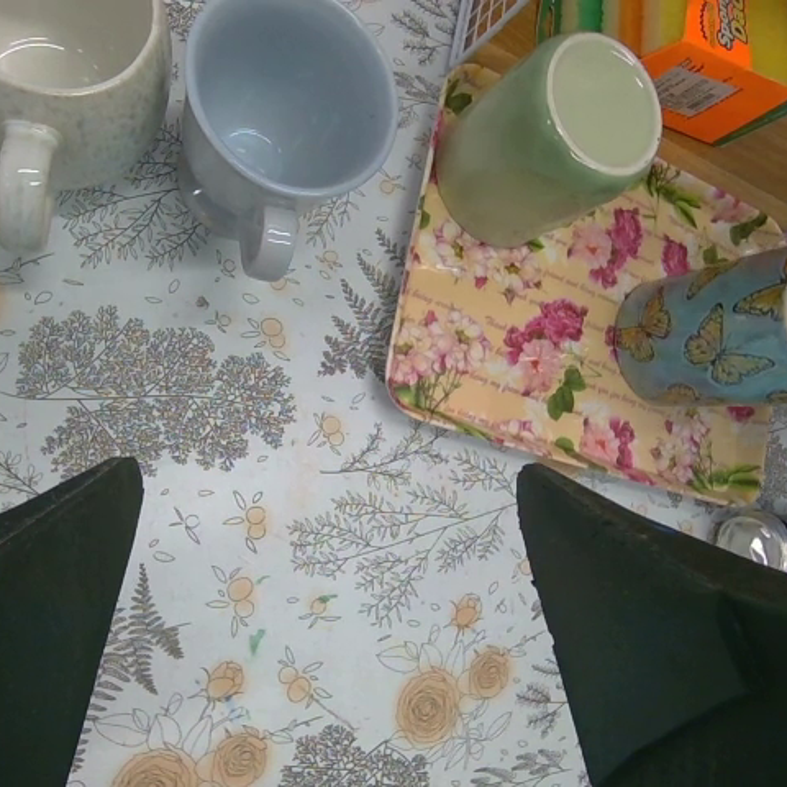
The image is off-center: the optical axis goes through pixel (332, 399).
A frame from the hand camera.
### Camera-frame coordinates of the green mug (x right, y down, z forward), in inches?
(4.2, -4.8, 11.6)

